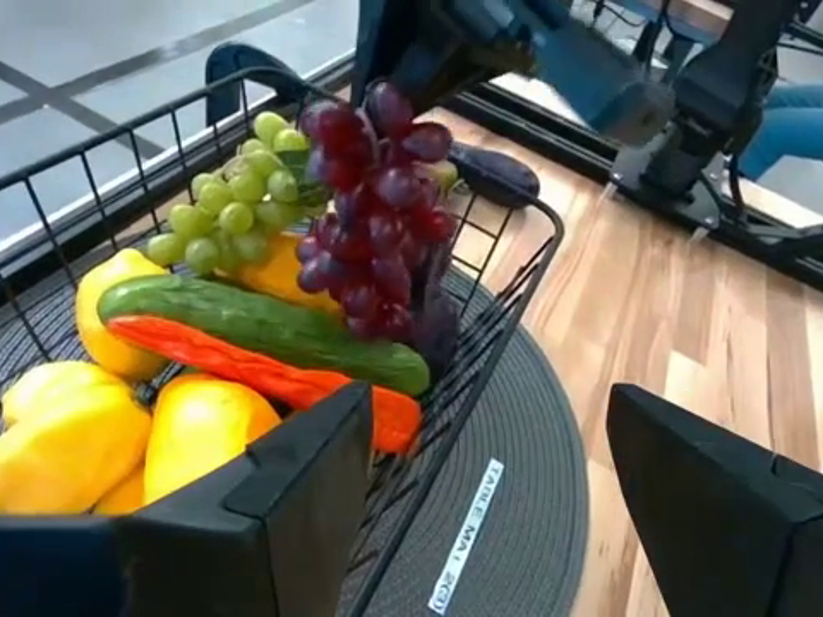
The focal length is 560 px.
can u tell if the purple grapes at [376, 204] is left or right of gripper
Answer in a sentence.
To bring the tool in line with the purple grapes at [376, 204], nudge it left.
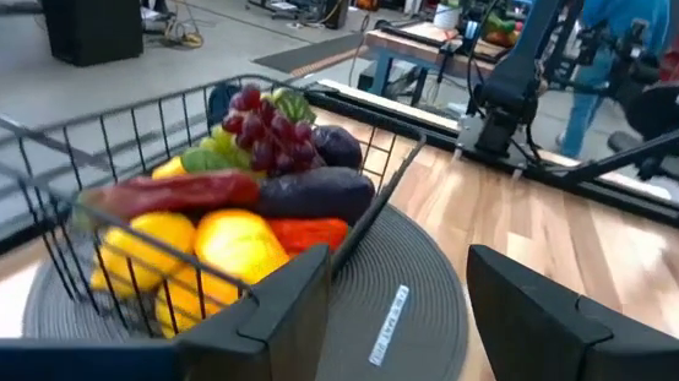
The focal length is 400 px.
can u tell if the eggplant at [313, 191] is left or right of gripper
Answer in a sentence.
To bring the tool in line with the eggplant at [313, 191], nudge it left.
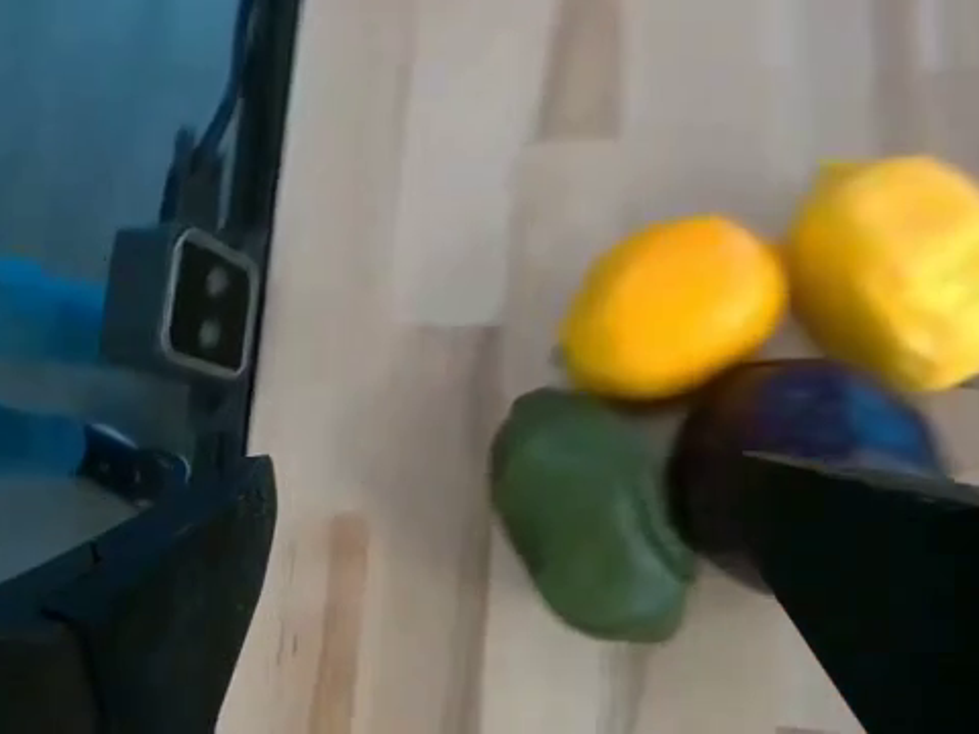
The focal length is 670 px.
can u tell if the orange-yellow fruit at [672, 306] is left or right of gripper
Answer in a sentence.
To bring the tool in line with the orange-yellow fruit at [672, 306], nudge it right.
